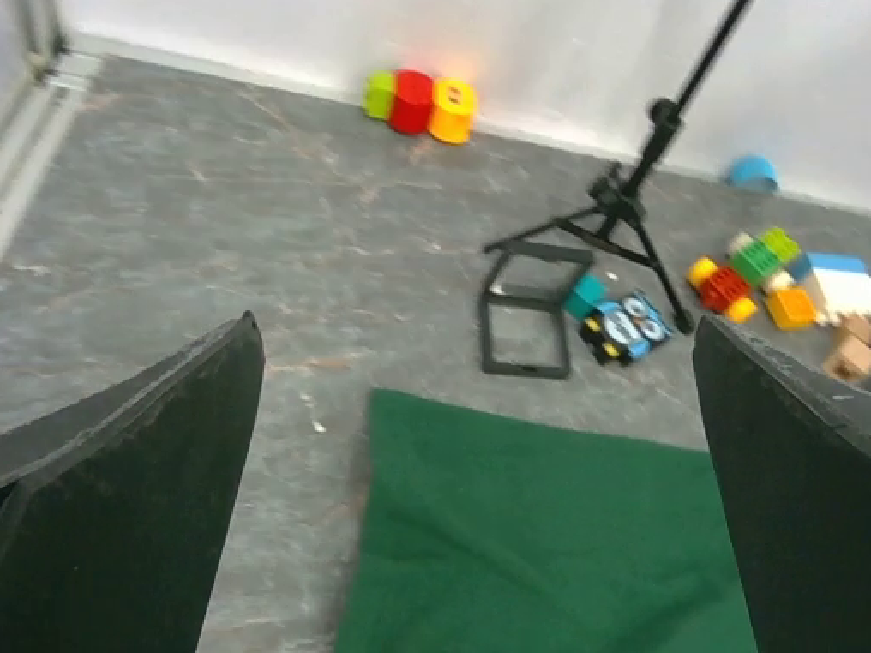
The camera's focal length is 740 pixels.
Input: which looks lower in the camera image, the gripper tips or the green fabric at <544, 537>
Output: The green fabric at <544, 537>.
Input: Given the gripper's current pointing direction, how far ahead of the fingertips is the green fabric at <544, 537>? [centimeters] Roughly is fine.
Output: Approximately 8 cm.
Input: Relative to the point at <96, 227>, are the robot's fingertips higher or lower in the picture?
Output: Lower.
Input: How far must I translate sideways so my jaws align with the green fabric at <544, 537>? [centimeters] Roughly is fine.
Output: 4 cm to the right.
